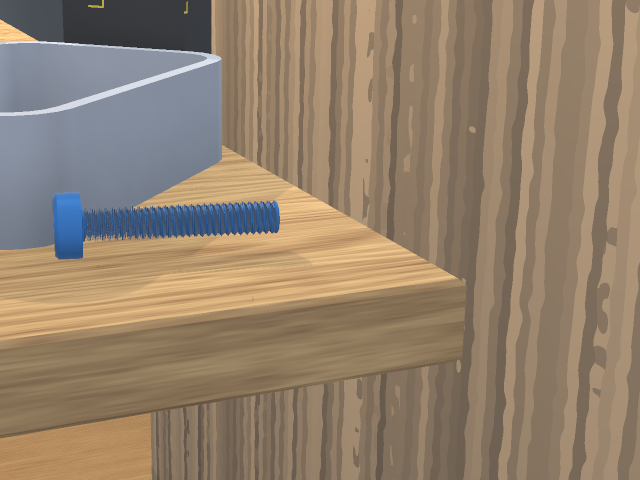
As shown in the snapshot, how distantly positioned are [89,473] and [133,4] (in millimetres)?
1037

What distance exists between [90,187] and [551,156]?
0.297m

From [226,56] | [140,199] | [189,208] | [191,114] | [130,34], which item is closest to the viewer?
[189,208]

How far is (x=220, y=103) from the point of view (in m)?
0.541

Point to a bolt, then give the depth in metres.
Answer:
(154, 222), 0.398 metres

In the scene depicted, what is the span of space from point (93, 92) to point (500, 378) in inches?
11.88

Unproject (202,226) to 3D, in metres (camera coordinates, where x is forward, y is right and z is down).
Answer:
(0.402, -0.041, -0.005)

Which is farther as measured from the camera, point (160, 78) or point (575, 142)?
point (575, 142)

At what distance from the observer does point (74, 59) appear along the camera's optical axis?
0.574m

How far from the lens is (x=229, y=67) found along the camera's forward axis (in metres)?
1.069

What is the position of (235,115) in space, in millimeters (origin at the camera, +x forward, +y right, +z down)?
(1068, -78, -115)

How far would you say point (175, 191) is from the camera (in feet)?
1.609

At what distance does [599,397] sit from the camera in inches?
24.37

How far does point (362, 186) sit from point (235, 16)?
27.5 centimetres

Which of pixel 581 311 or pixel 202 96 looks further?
pixel 581 311

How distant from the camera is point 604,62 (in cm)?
58.7

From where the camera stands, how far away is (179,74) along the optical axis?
492 mm

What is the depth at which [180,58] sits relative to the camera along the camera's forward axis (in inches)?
21.89
